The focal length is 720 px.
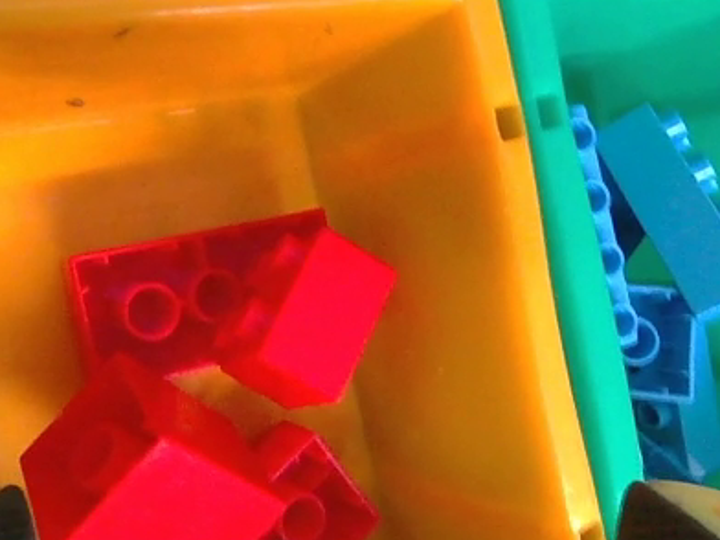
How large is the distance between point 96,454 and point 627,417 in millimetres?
109

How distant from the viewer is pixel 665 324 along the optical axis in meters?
0.213

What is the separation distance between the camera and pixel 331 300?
147 millimetres

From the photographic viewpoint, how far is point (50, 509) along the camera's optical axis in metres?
0.135

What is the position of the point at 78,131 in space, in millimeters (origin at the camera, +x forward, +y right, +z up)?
(173, -70, 35)

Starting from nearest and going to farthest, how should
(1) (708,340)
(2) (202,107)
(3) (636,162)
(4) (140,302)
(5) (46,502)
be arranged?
(5) (46,502)
(4) (140,302)
(2) (202,107)
(3) (636,162)
(1) (708,340)

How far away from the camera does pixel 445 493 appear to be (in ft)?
0.590

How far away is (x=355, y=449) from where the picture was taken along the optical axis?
0.208 meters

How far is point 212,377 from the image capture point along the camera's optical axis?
7.38 inches

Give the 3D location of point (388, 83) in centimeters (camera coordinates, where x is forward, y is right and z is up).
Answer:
(16.4, 0.6, 4.3)

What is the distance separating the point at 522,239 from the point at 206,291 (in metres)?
0.074

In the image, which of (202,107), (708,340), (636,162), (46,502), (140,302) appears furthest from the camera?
(708,340)

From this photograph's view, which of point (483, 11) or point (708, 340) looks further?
point (708, 340)

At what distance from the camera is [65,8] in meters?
0.103

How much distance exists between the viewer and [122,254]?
16.1cm

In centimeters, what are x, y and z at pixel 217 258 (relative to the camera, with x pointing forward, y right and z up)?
(17.0, -3.4, 0.3)

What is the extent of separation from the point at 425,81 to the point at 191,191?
71 millimetres

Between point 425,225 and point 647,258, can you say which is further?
point 647,258

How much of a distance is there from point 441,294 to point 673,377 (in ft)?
0.285

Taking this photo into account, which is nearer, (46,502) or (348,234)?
(46,502)

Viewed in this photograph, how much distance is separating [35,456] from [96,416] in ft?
0.055

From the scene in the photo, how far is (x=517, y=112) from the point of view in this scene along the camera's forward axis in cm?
14.5

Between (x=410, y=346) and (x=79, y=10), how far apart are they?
110mm
